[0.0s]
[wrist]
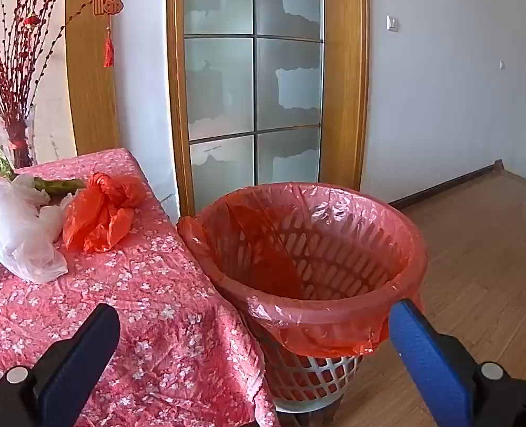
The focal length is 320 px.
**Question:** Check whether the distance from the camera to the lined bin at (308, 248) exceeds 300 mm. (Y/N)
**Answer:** Y

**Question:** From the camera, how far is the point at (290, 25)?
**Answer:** The depth is 1536 mm.

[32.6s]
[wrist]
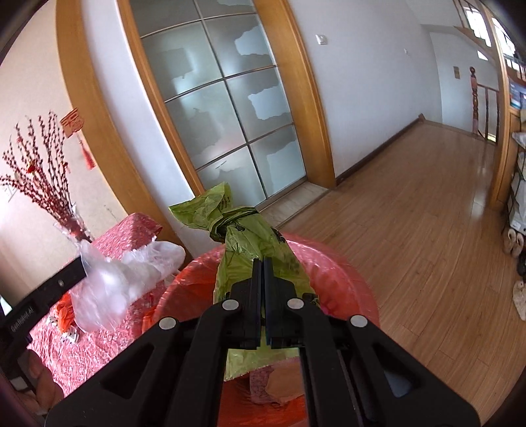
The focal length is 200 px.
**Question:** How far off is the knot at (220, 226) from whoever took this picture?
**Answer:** 148 mm from the camera.

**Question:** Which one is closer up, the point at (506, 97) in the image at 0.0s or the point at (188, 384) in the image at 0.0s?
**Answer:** That would be the point at (188, 384) in the image at 0.0s.

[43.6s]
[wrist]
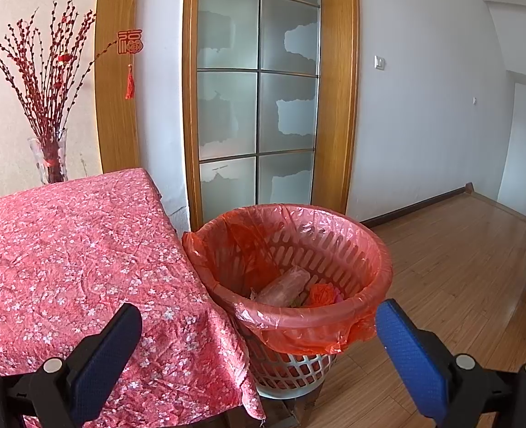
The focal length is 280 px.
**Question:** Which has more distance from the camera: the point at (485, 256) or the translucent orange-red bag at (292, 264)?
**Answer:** Probably the point at (485, 256).

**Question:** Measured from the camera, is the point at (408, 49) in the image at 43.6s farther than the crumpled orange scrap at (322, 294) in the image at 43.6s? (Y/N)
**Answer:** Y

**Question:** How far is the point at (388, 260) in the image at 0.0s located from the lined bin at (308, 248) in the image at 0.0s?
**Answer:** They're about 149 mm apart.

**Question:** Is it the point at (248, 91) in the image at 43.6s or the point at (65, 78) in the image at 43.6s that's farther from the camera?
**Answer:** The point at (248, 91) in the image at 43.6s.

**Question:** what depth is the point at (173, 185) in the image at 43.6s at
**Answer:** 1219 mm or so.

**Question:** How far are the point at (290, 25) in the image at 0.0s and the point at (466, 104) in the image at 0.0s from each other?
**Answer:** approx 1713 mm

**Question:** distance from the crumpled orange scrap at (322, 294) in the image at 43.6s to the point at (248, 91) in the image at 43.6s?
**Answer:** Looks like 1352 mm.

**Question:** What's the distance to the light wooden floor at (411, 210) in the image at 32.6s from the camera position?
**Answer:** 1171 mm.

